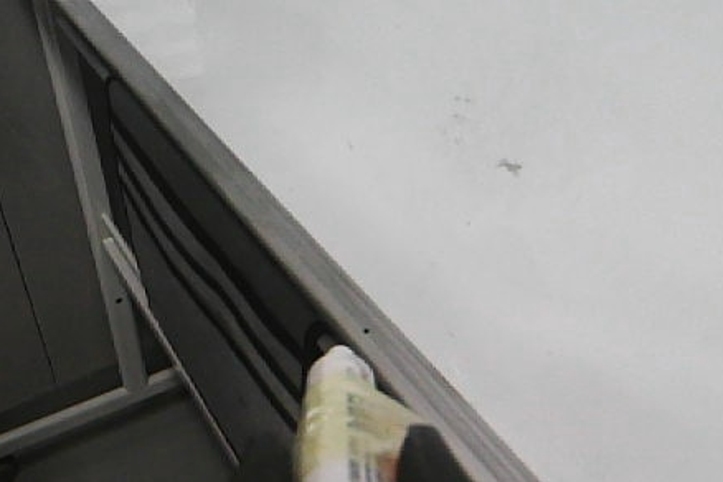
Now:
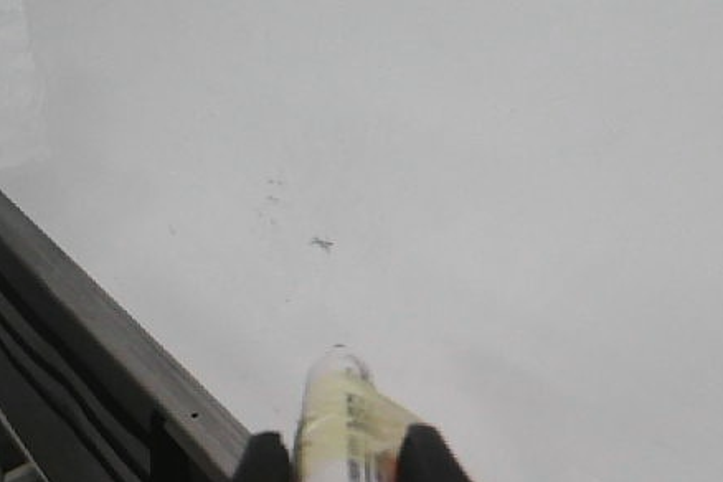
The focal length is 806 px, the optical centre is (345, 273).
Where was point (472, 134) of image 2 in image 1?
[696, 53]
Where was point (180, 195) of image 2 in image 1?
[360, 109]
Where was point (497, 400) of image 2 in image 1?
[703, 344]
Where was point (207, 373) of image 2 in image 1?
[380, 291]
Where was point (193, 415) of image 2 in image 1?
[365, 330]
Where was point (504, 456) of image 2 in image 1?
[706, 403]
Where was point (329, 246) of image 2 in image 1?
[517, 170]
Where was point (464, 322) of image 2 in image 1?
[670, 258]
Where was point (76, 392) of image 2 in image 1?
[232, 302]
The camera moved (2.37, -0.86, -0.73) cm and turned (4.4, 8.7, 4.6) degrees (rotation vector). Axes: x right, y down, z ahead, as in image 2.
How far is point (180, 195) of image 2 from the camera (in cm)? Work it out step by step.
Match in image 1: (360, 109)
Lens distortion: small
Corrected for the turn = (360, 109) rotated by (-4.4, -8.7, -4.6) degrees = (227, 176)
Disparity in x = 227 - 180 = 47 px
Pixels from centre = 227 - 345 = -118 px
Depth = (focal length * move right - pixels from centre * move ahead) / disparity = (806 * 2.37 - (-118) * (-0.73)) / 47 = (1910.22 - 86.14) / 47 = 1824.08 / 47 = 38.8 cm
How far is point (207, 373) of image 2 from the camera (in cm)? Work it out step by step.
Match in image 1: (380, 291)
Lens distortion: small
Corrected for the turn = (380, 291) rotated by (-4.4, -8.7, -4.6) degrees = (261, 355)
Disparity in x = 261 - 207 = 54 px
Pixels from centre = 261 - 345 = -84 px
Depth = (focal length * move right - pixels from centre * move ahead) / disparity = (806 * 2.37 - (-84) * (-0.73)) / 54 = (1910.22 - 61.32) / 54 = 1848.9 / 54 = 34.2 cm
